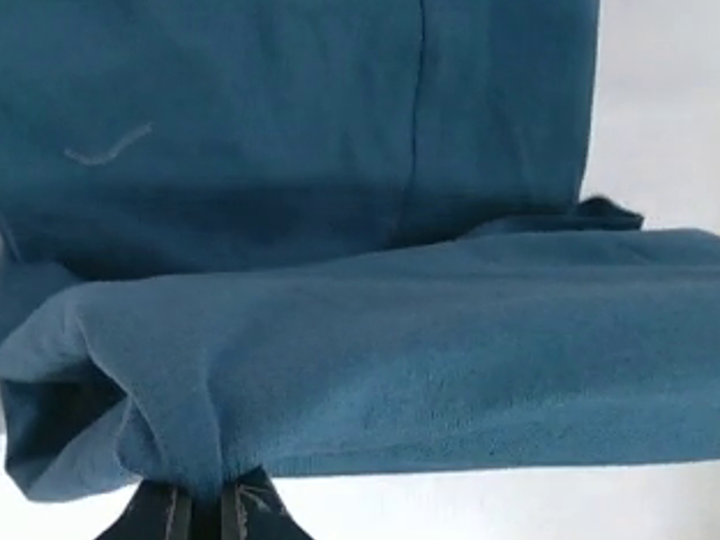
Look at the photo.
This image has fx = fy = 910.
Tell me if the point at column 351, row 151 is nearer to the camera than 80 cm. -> yes
